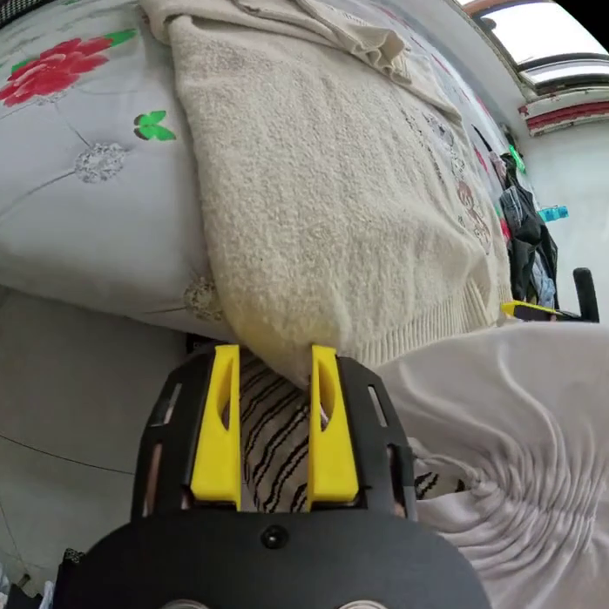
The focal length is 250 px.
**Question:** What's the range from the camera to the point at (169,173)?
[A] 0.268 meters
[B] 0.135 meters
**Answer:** B

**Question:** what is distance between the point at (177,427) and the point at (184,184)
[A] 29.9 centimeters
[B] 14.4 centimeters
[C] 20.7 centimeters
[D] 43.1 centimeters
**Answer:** B

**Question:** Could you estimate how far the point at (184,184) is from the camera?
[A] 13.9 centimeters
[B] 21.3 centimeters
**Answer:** A

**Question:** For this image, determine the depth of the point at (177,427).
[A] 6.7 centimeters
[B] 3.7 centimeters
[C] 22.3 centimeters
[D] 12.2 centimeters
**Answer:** A

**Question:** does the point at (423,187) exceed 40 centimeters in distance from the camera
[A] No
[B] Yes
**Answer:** A

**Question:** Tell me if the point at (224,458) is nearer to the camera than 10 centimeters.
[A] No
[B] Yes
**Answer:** B

